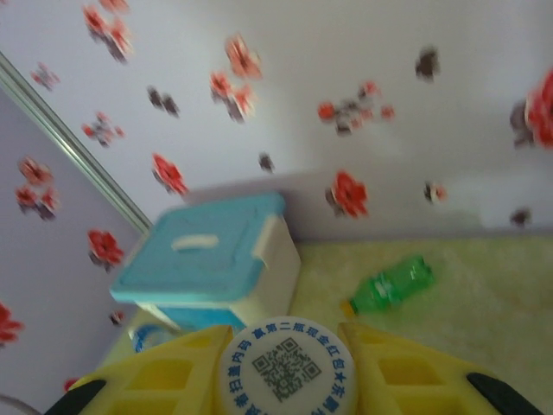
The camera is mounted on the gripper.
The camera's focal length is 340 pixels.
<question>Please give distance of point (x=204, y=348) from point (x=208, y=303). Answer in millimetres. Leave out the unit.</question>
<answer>482</answer>
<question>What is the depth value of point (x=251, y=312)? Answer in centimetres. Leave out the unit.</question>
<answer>55.9</answer>
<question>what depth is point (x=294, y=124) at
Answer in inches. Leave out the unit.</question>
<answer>23.4</answer>
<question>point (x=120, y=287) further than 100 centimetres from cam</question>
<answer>No.</answer>
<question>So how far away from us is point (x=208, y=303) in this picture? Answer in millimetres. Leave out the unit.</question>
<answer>533</answer>
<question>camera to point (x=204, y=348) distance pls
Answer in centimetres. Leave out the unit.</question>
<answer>7.5</answer>
